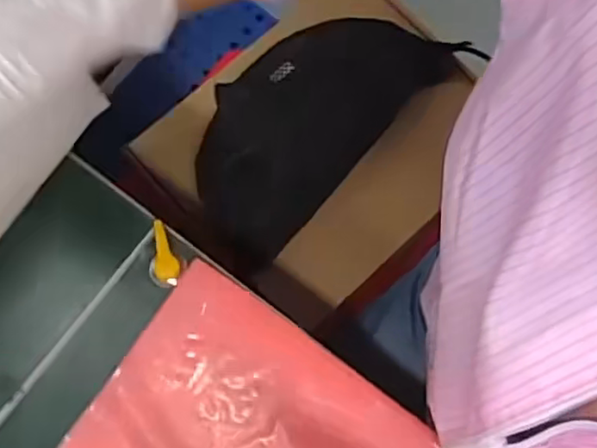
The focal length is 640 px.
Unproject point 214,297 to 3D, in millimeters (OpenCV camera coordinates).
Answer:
(-54, 47, 410)

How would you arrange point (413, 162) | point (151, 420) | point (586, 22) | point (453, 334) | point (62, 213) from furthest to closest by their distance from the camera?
point (413, 162) > point (62, 213) > point (151, 420) > point (453, 334) > point (586, 22)

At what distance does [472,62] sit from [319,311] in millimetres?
301

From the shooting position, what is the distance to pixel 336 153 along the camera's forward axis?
2.122ft

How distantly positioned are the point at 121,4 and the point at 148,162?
1.202 feet

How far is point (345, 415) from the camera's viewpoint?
39.8 centimetres

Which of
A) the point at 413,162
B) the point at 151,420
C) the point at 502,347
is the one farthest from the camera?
the point at 413,162

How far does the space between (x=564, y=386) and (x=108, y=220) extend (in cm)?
35.0

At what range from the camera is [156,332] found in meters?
0.404

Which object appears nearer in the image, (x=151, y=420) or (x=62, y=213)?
(x=151, y=420)

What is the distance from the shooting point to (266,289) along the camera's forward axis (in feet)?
2.003

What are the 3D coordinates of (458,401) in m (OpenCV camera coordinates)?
(0.079, 0.088, 0.316)

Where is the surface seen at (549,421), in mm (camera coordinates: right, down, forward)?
(106, 83, 268)

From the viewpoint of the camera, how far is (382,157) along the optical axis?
2.090ft

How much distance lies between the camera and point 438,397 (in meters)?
0.334

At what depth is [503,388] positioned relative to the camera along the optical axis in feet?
0.911

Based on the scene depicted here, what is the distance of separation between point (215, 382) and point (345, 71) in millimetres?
362

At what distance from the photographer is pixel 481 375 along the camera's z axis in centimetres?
28.5

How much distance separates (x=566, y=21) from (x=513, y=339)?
0.426 feet

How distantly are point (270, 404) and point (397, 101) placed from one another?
36.6 centimetres

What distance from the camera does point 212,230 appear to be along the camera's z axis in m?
0.620

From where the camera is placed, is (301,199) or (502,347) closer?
(502,347)

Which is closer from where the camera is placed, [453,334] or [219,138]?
[453,334]
